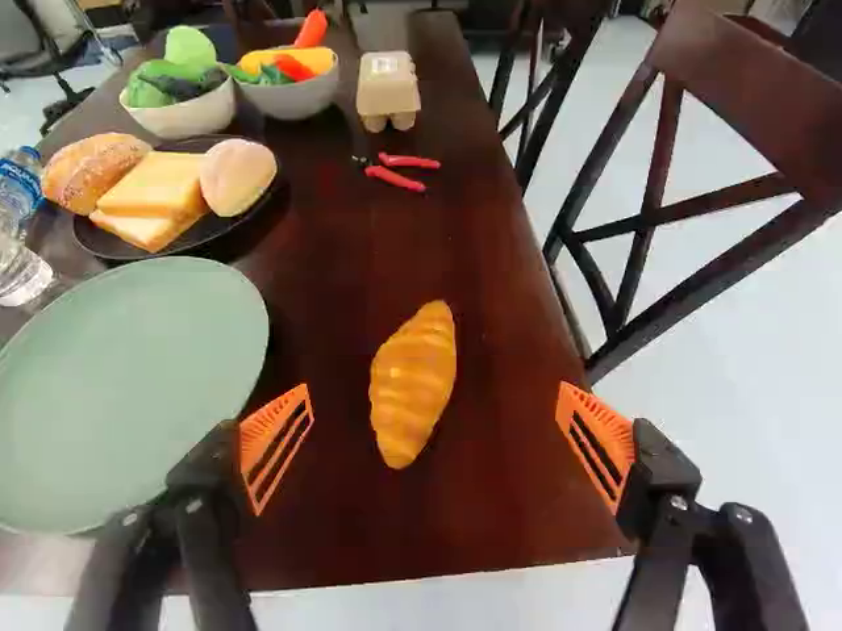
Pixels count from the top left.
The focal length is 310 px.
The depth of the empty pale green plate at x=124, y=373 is 26.2 centimetres.
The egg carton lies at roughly 43.6 centimetres from the camera.
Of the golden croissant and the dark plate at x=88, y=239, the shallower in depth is the golden croissant.
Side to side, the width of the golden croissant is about 6.2 centimetres.
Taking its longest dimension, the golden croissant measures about 11.4 centimetres.
